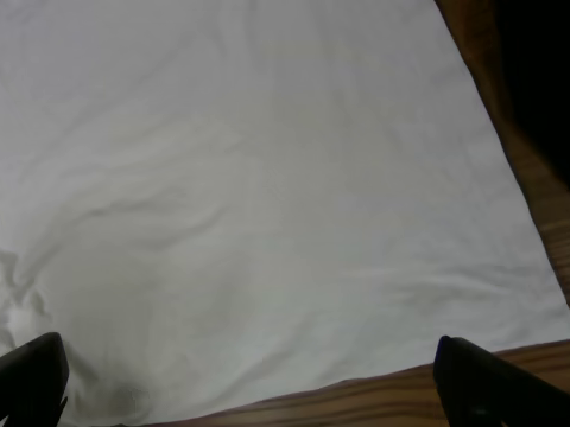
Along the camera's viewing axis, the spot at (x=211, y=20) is 29.6 cm out.
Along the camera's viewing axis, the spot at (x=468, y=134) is 26.8 cm out.
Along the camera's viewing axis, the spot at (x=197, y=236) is 34.1 cm out.
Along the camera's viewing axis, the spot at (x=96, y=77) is 33.4 cm out.
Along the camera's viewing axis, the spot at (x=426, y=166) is 27.9 cm out.
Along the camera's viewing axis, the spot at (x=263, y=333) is 34.4 cm out.
